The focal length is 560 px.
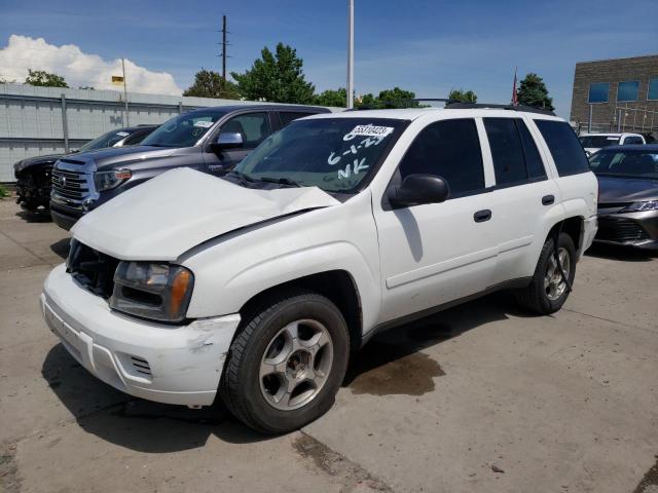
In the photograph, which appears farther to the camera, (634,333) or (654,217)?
(654,217)

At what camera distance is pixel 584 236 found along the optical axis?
518cm

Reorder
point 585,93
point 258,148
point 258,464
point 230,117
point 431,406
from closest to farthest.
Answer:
point 258,464 < point 431,406 < point 258,148 < point 230,117 < point 585,93

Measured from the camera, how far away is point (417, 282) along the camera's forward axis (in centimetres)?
359

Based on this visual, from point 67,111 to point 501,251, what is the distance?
47.3 feet

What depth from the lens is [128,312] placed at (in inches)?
108

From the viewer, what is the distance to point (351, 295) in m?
3.26

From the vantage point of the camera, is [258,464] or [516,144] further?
[516,144]

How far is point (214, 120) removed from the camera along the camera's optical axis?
722 centimetres

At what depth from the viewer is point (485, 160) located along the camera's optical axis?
13.5 feet

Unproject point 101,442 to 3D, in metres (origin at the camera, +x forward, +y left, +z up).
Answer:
(3.01, 1.24, -1.06)

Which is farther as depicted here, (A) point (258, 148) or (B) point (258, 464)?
(A) point (258, 148)

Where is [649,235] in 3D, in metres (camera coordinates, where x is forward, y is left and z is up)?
(7.25, -4.18, 0.14)

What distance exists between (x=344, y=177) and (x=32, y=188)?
8266mm

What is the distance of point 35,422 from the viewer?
3205 millimetres

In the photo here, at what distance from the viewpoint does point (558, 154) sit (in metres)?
4.92

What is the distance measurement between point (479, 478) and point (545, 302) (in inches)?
102

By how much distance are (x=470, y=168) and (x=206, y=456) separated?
8.53ft

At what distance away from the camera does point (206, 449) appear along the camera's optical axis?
2.96 metres

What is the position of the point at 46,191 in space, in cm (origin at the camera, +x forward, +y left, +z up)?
(968, 492, 96)

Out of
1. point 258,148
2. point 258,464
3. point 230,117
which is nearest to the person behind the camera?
point 258,464

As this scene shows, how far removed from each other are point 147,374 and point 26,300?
346 centimetres

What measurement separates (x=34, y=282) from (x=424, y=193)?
4.70m
